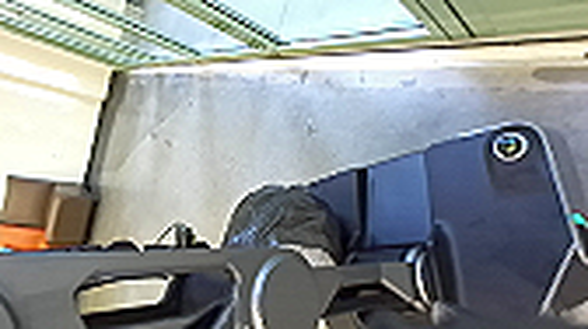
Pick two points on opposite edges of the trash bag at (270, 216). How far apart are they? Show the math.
Real size: about 20.3 cm
Opposite edges: (235, 212), (336, 226)
Size in the image = sqrt((336 - 235)^2 + (226 - 212)^2) = 102 px
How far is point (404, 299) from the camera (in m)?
0.535
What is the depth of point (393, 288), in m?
0.525
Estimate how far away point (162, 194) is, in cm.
239.8
